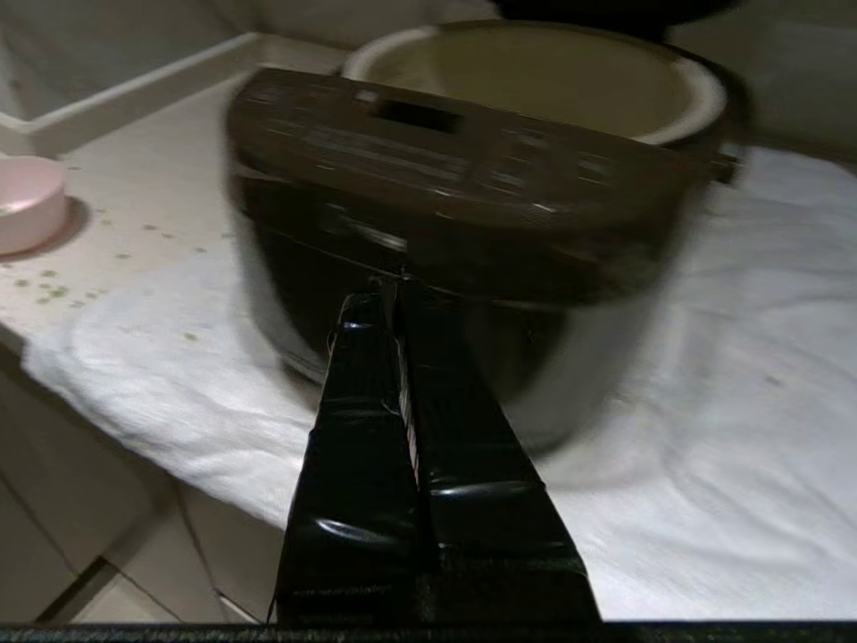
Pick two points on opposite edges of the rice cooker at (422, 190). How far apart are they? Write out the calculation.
Real size ≈ 22.0 cm
Edges: (226, 126), (668, 271)
Apparent size = √((668 - 226)² + (271 - 126)²) = 465 px
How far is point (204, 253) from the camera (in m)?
0.519
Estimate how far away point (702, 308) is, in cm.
43.1
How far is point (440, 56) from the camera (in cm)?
46.5
